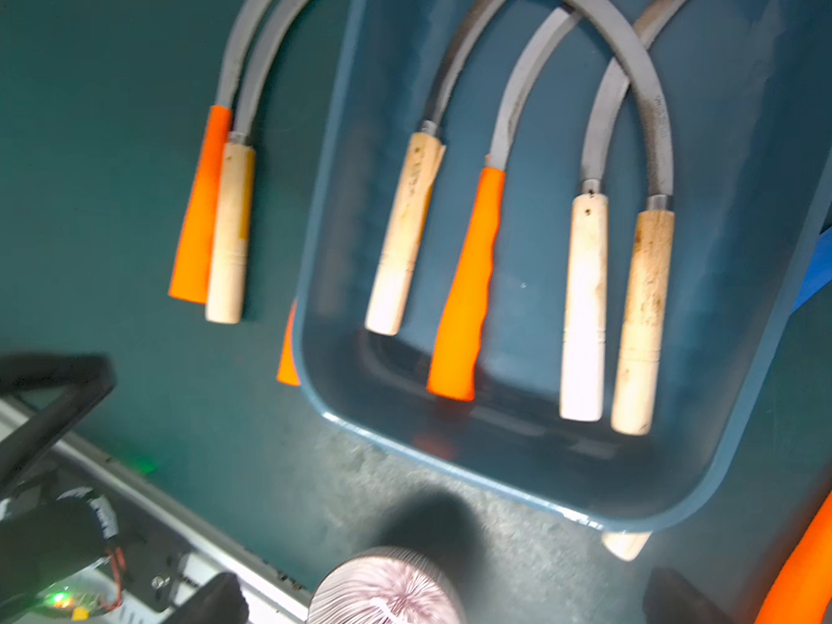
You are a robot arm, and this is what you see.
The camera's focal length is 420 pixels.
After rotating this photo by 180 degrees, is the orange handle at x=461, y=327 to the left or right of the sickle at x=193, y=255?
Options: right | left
left
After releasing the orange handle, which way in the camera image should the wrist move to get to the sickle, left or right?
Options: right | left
left
